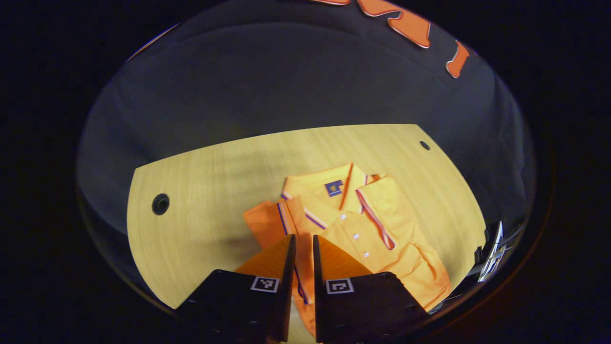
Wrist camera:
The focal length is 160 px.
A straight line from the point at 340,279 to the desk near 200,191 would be 12.5 in long.
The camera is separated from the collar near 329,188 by 12.1 in.
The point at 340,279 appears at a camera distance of 2.5 in.
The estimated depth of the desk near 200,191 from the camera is 10.6 in.
